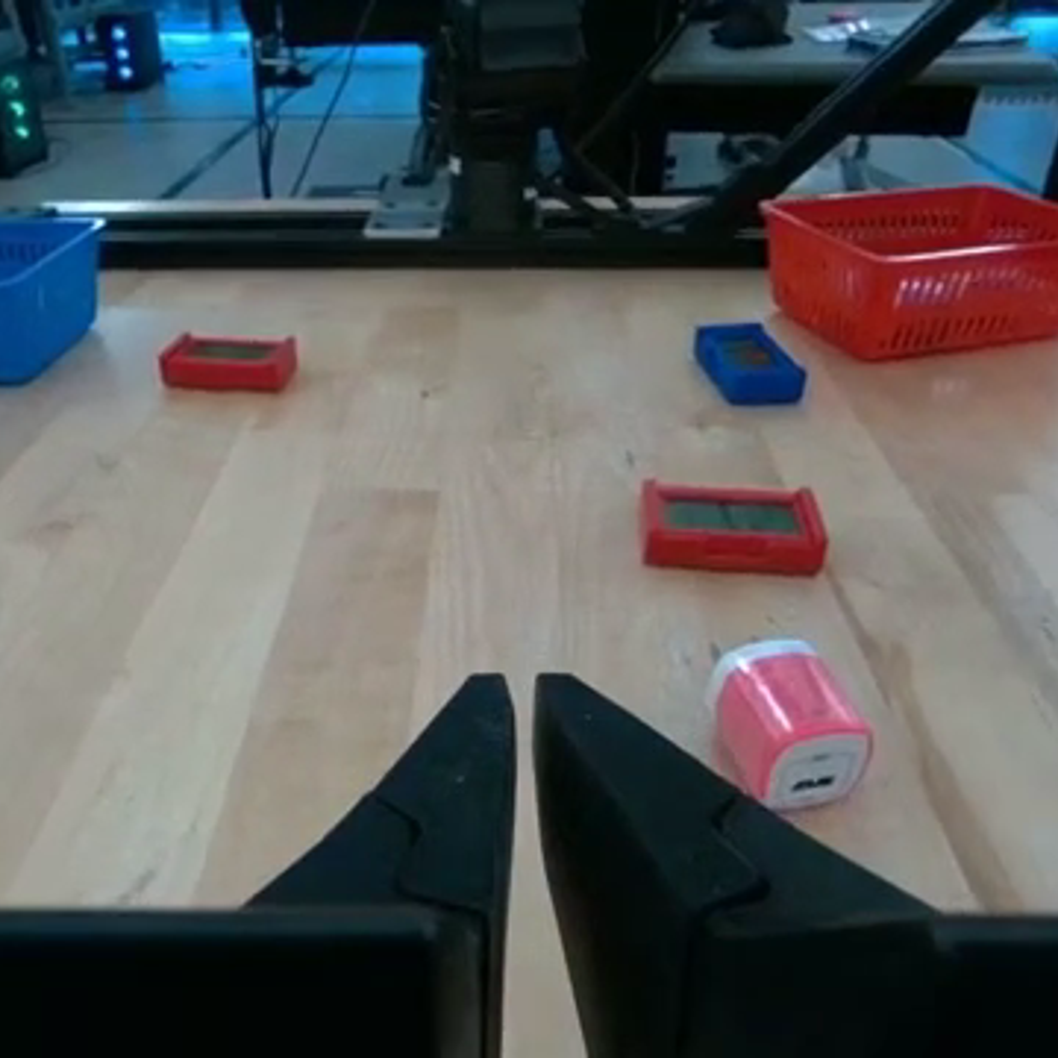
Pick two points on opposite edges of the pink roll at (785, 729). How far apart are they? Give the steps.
True size ≈ 4.5 cm
Endpoints: (729, 650), (834, 798)
Size in the image = √((834 - 729)² + (798 - 650)²) = 181 px
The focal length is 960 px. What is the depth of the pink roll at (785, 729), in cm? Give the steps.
Distance = focal length × true size / size in the image = 960 × 4.5 / 181 = 23.9 cm
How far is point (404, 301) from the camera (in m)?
0.57
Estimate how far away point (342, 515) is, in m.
0.38
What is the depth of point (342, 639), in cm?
31.1
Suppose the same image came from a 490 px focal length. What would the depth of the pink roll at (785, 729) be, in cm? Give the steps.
Distance = focal length × true size / size in the image = 490 × 4.5 / 181 = 12.2 cm
